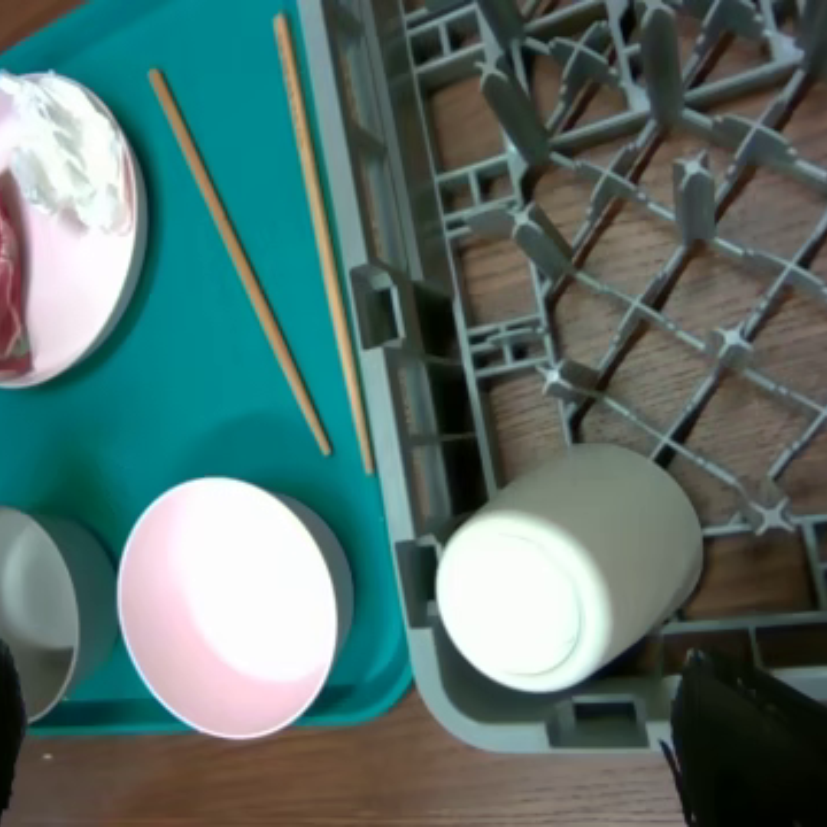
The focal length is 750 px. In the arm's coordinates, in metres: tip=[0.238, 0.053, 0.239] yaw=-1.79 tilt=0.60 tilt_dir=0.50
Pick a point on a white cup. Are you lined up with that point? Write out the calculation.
White cup: at (573, 561)
Going straight down, the gripper lands at: (535, 535)
Offset right in the picture: about 0.011 m
Offset up in the picture: about -0.007 m
Picture right, in the arm's axes = (cos(yaw), sin(yaw)) = (cos(-1.79), sin(-1.79)) = (-0.217, -0.976)
Picture up, in the arm's axes = (-sin(yaw), cos(yaw)) = (0.976, -0.217)
Move = offset right * picture right + offset up * picture up = 0.011 * (-0.217, -0.976) + (-0.007) * (0.976, -0.217) = (-0.009, -0.009) m
Target = tip + move = (0.238, 0.053) + (-0.009, -0.009) = (0.229, 0.044) m
Length of the move = sqrt((-0.009)^2 + (-0.009)^2) = 0.013 m
Lined up (within 0.02 m)? 0.013 < 0.02, so yes
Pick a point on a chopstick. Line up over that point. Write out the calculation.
Chopstick: at (155, 76)
Going straight down, the gripper lands at: (535, 535)
Offset right in the picture: about -0.232 m
Offset up in the picture: about 0.225 m
Picture right, in the arm's axes = (cos(yaw), sin(yaw)) = (cos(-1.79), sin(-1.79)) = (-0.217, -0.976)
Picture up, in the arm's axes = (-sin(yaw), cos(yaw)) = (0.976, -0.217)
Move = offset right * picture right + offset up * picture up = -0.232 * (-0.217, -0.976) + 0.225 * (0.976, -0.217) = (0.270, 0.178) m
Target = tip + move = (0.238, 0.053) + (0.270, 0.178) = (0.508, 0.231) m
Length of the move = sqrt(0.270^2 + 0.178^2) = 0.323 m
Lined up before moving (within 0.02 m)? 0.323 >= 0.02, so no
